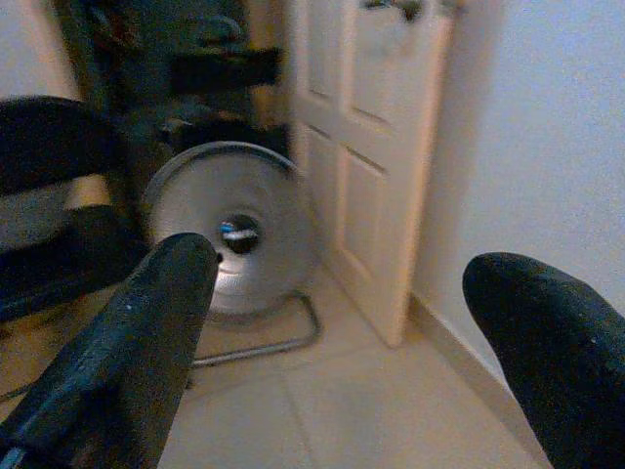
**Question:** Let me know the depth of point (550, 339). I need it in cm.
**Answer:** Approximately 7.0 cm.

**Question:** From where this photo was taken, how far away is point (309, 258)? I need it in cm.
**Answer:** Approximately 95.8 cm.

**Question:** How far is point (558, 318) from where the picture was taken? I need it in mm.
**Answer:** Approximately 69 mm.

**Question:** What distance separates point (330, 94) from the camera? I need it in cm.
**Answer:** Approximately 103.4 cm.

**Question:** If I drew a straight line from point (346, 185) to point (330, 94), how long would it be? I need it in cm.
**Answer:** Approximately 23.9 cm.

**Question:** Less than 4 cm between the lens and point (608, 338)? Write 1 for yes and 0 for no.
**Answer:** 0

